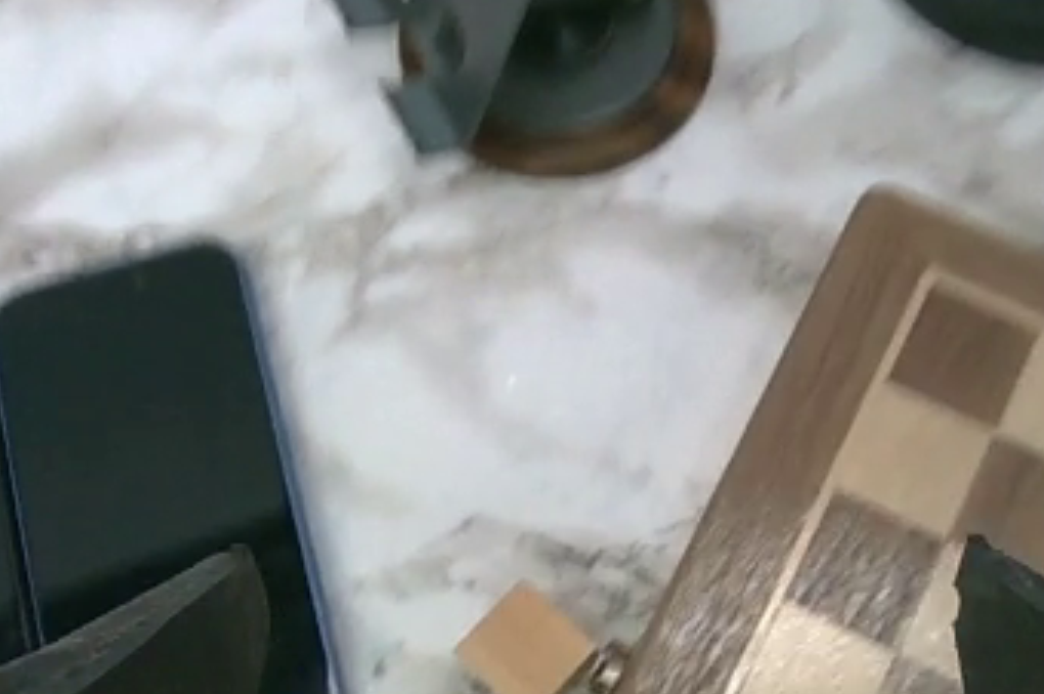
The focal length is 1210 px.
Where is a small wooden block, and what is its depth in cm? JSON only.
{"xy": [529, 652], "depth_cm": 28.7}
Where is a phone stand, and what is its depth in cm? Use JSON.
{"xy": [557, 35], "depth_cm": 34.3}
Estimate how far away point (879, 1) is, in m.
0.37
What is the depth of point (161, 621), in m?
0.12
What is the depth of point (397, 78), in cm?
35.8
